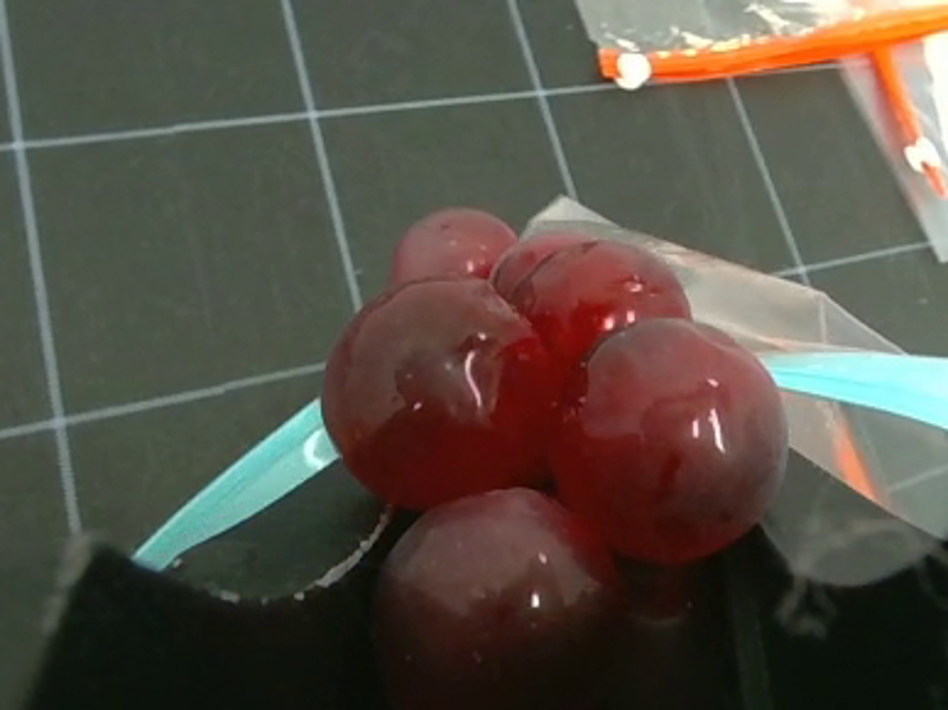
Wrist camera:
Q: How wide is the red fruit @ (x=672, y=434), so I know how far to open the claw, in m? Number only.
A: 0.019
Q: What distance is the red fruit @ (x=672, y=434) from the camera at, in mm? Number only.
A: 75
